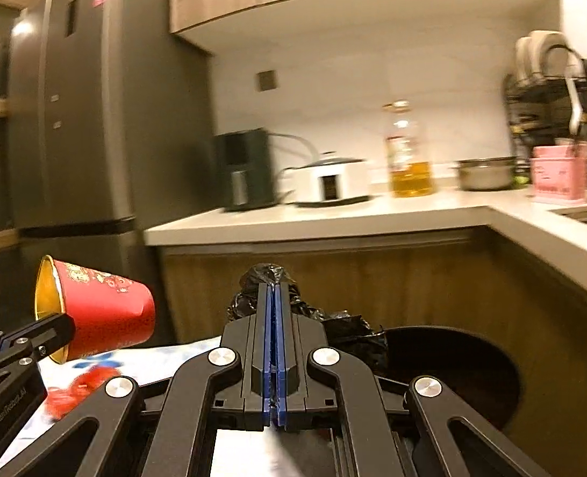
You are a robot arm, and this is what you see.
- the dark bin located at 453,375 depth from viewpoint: 0.342 metres
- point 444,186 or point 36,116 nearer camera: point 36,116
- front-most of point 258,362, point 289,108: point 258,362
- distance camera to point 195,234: 0.901 metres
